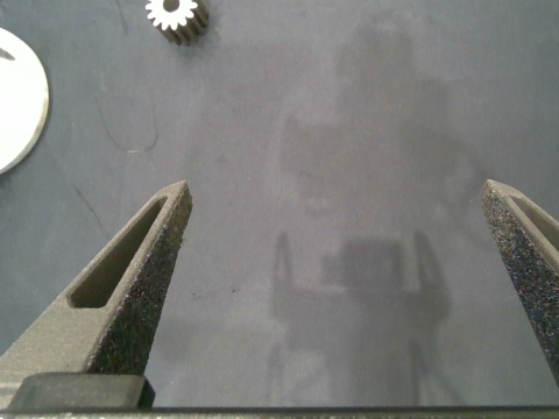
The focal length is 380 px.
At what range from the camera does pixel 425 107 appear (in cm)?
27.7

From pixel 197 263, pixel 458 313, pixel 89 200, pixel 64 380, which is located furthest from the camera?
pixel 89 200

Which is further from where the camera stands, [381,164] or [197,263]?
[197,263]

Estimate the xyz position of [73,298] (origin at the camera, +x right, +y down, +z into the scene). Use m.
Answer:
(-0.043, 0.019, 0.082)

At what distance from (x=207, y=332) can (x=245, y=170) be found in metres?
0.130

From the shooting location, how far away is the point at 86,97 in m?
0.332

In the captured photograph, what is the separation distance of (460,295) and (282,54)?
0.228 m

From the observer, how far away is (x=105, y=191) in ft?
1.056

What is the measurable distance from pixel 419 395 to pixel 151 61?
336 mm

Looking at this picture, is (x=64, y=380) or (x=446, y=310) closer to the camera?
(x=64, y=380)

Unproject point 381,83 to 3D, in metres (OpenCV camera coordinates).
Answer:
(0.078, -0.097, 0.285)

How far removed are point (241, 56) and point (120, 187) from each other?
0.147 m

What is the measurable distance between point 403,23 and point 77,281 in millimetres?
289

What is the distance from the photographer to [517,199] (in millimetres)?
106

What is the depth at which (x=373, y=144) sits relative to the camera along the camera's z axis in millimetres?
283

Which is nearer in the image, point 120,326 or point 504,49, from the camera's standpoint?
point 120,326

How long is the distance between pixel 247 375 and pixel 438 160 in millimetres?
217

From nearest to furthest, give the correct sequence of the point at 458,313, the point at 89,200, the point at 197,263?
the point at 458,313, the point at 197,263, the point at 89,200

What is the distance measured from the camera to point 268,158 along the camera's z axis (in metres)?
0.297

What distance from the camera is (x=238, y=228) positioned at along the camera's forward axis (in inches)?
11.74

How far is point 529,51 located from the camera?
266mm

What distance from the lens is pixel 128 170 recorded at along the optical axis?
31.9cm

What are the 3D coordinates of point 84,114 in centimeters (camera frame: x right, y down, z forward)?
(-16.6, -8.1, 33.1)
